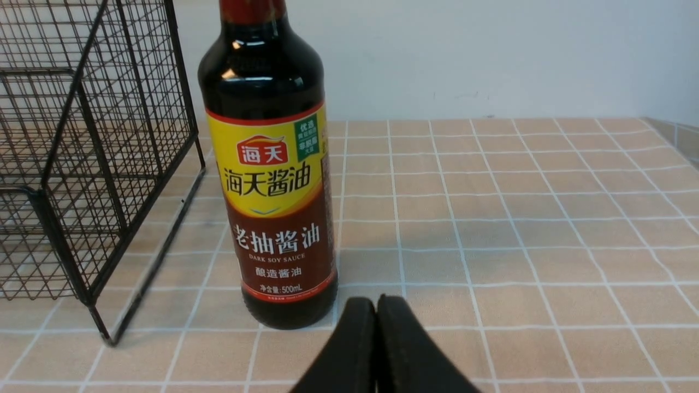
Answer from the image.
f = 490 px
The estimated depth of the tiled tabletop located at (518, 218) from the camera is 17.3 inches.
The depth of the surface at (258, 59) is 9.4 inches.
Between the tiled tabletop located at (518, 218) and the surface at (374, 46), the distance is 10.2 inches.
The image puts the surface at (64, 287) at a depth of 14.9 inches.
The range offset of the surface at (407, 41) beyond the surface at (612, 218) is 4.9 inches.
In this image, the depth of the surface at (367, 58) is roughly 22.4 inches.
